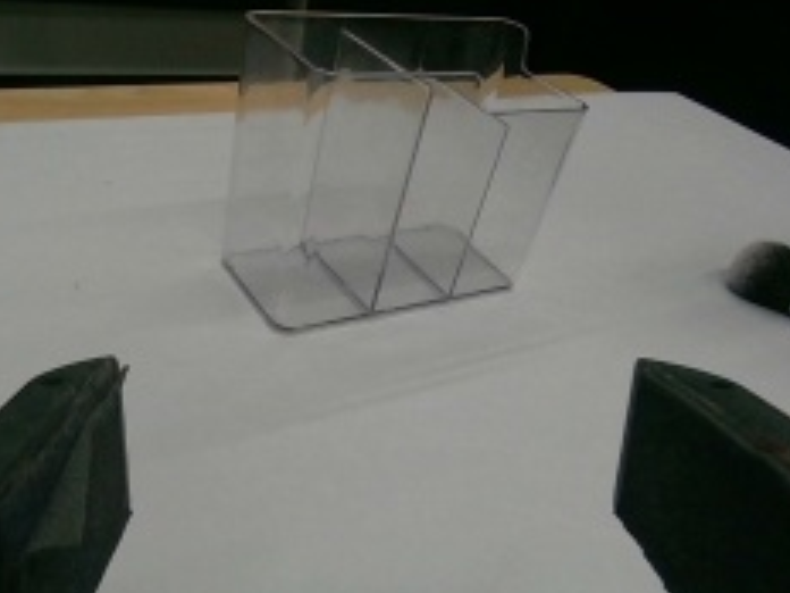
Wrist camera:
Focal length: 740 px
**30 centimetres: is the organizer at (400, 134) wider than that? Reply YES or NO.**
NO

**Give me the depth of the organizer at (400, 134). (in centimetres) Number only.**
25.2

